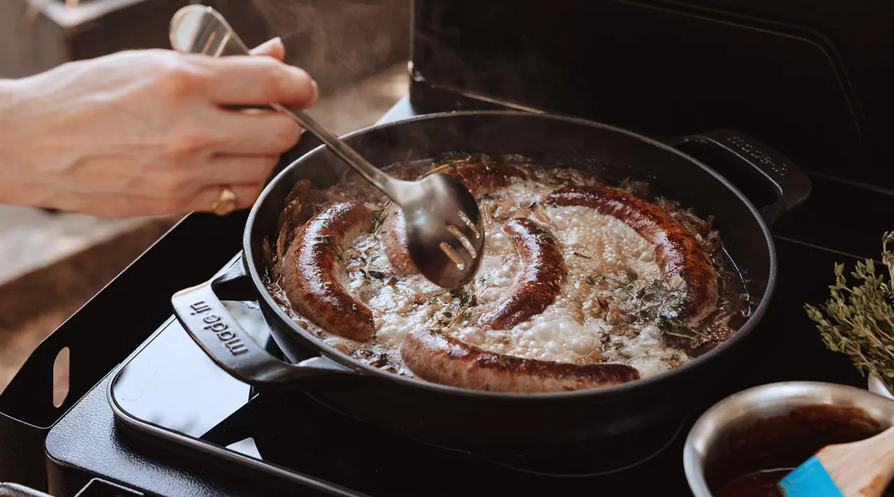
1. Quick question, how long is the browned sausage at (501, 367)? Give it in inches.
5.3
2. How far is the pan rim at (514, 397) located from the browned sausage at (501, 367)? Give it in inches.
1.9
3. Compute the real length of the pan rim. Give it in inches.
11.3
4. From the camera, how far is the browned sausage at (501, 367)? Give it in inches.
27.3
